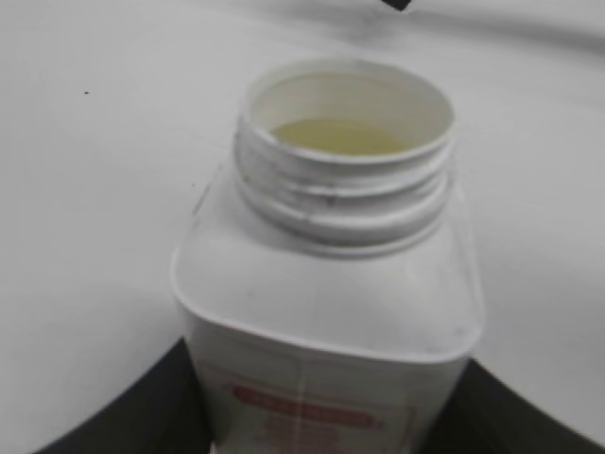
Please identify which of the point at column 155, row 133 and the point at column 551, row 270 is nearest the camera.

The point at column 551, row 270

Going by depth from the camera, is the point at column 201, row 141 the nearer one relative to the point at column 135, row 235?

No

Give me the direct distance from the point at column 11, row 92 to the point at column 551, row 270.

Roughly 0.285 m

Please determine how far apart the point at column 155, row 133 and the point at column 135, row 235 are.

Roughly 0.069 m

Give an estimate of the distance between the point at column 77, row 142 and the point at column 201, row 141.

Roughly 0.060 m

